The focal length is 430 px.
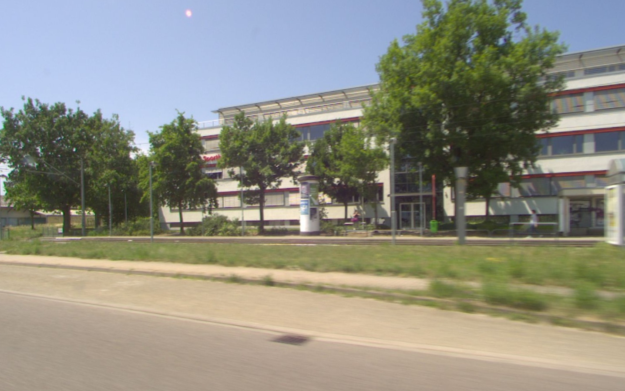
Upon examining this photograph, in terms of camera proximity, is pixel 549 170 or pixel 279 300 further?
pixel 549 170

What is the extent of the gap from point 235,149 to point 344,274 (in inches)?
940

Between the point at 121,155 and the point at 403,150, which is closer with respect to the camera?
the point at 403,150

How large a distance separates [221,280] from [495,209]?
107 ft

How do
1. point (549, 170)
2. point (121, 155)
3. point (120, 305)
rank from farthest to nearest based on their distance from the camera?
point (121, 155) > point (549, 170) > point (120, 305)

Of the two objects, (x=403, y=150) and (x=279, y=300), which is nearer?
(x=279, y=300)

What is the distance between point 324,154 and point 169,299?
30.4 m

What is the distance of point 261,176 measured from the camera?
1373 inches

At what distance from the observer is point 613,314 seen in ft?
20.1

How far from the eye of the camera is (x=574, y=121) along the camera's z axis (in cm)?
3573

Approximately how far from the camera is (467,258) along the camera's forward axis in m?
12.8

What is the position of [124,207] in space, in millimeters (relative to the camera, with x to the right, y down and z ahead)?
(-21940, 1331, 48847)

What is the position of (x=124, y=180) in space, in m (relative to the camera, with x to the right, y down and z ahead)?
(-18.28, -1.39, 40.91)

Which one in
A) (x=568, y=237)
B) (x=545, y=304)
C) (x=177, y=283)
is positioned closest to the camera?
(x=545, y=304)

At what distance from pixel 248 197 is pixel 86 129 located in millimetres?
19030

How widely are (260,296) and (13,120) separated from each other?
146 ft

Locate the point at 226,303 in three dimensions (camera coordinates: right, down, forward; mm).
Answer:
(-1668, 1992, 8049)

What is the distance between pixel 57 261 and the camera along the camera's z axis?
15.2m

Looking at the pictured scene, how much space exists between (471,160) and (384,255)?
53.9ft

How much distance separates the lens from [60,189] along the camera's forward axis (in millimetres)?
43517

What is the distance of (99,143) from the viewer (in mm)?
41913

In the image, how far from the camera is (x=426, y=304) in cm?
761

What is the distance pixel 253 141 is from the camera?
111 ft
